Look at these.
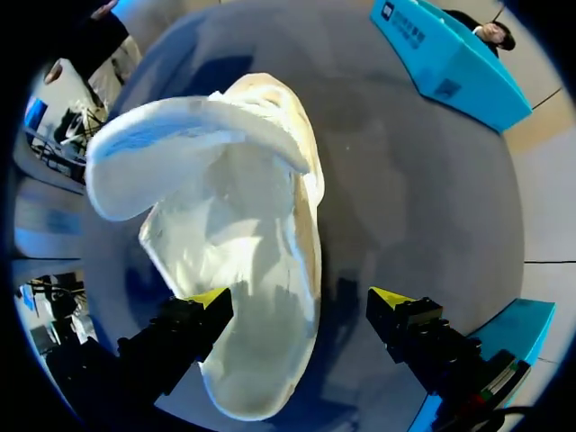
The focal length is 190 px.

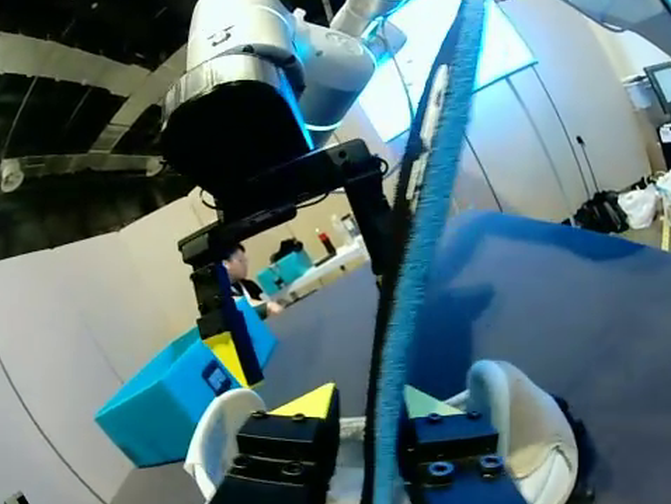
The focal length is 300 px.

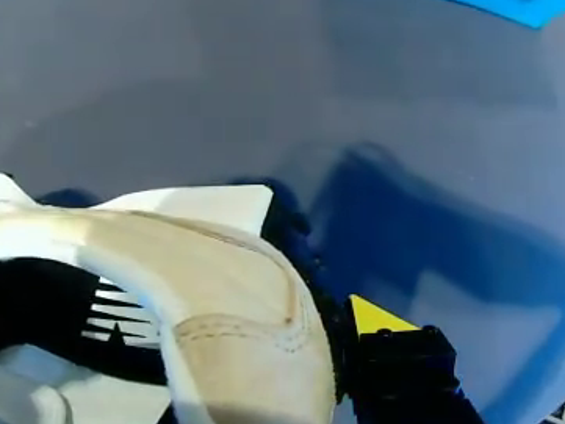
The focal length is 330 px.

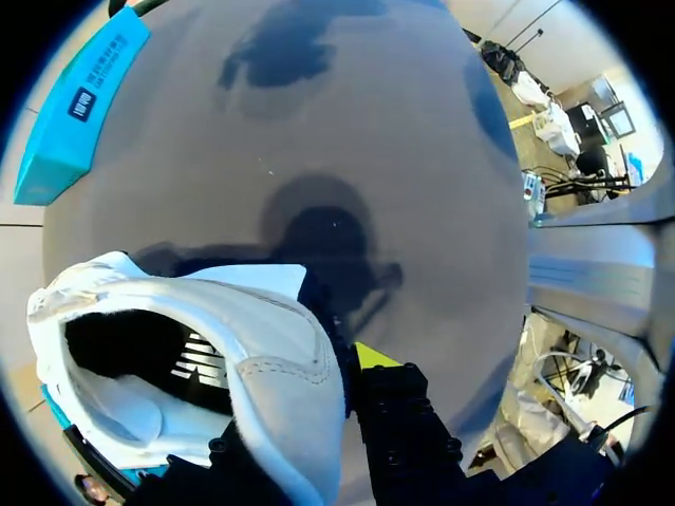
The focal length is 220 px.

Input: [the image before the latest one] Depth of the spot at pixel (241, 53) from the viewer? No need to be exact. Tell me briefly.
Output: Approximately 26 cm.
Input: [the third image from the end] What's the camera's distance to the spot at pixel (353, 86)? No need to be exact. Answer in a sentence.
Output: Its depth is about 29 cm.
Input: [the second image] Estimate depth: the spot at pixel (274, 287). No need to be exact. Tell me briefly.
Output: Estimated at 188 cm.
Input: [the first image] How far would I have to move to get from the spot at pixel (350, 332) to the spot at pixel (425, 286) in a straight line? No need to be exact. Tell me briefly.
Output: roughly 11 cm
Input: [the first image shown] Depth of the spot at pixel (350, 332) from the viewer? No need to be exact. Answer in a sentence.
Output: I'd estimate 18 cm.
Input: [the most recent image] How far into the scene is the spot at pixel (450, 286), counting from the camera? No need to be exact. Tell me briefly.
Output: Somewhere near 21 cm.
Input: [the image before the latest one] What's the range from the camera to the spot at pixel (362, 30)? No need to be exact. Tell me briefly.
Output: Looks like 28 cm.
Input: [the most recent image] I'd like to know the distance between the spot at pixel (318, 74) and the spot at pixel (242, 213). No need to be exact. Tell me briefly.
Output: ~18 cm
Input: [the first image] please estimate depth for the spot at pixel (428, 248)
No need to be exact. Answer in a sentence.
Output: That's 19 cm.
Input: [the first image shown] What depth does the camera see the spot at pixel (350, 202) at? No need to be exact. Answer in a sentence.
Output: The depth is 19 cm.
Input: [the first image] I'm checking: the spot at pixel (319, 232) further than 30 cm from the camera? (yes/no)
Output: no
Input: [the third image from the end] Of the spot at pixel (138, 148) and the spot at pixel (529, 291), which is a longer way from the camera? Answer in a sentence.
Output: The spot at pixel (138, 148) is further.
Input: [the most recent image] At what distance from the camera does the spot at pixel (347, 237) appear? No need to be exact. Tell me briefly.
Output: Roughly 20 cm.
